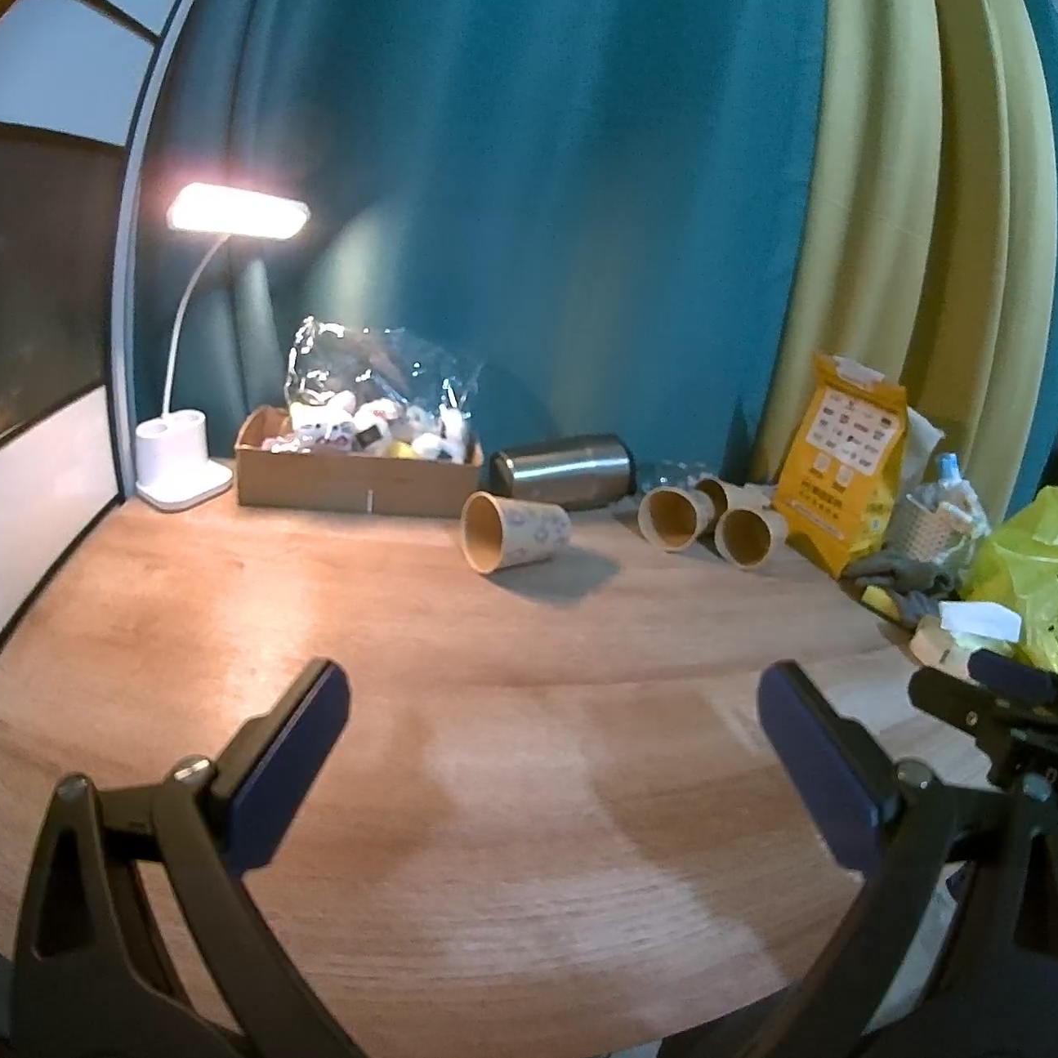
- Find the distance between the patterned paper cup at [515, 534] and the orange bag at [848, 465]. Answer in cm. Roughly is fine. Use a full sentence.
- The real-world distance between the patterned paper cup at [515, 534] and the orange bag at [848, 465] is approximately 43 centimeters.
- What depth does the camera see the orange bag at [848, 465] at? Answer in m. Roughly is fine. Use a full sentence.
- Measured from the camera, the orange bag at [848, 465] is 0.55 meters away.
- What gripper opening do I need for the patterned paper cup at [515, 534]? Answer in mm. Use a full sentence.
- The patterned paper cup at [515, 534] measures 60 millimeters across.
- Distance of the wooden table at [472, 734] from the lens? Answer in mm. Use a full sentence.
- The wooden table at [472, 734] sits 288 millimeters from the camera.
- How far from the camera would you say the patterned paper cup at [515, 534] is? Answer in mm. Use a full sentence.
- Measured from the camera, the patterned paper cup at [515, 534] is 425 millimeters away.
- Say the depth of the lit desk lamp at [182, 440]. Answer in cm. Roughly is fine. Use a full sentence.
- The lit desk lamp at [182, 440] sits 42 centimeters from the camera.
